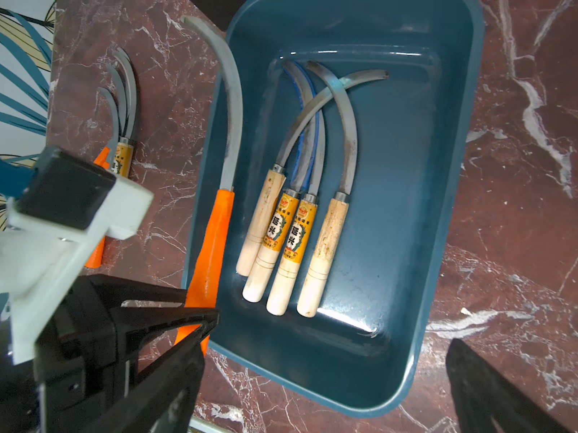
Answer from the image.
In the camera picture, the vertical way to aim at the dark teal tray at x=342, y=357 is down.
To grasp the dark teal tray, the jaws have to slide right.
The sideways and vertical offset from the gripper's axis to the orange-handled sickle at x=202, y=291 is 4 inches to the left and 2 inches down.
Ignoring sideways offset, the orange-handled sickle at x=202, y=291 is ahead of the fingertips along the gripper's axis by 4 inches.
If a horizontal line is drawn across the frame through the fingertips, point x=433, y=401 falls below it.
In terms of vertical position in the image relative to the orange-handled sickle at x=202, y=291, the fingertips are further down.
